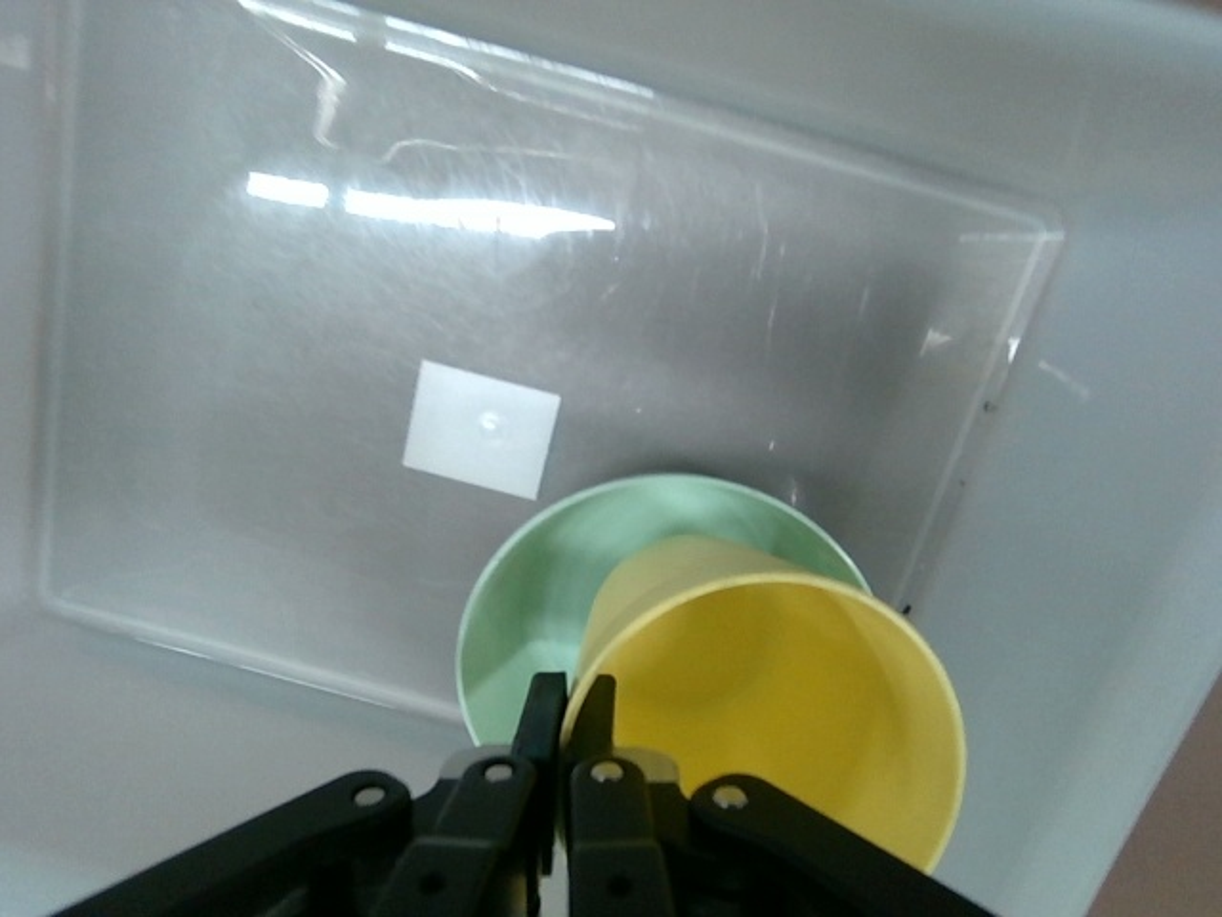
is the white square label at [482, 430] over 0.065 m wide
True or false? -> False
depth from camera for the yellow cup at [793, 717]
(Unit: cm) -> It's about 20.1 cm away.
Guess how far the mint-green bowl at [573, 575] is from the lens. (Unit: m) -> 0.225 m, roughly.
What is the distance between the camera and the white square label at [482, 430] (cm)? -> It's about 24.0 cm away.
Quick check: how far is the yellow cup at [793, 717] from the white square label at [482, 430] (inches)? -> It's about 5.0 in.
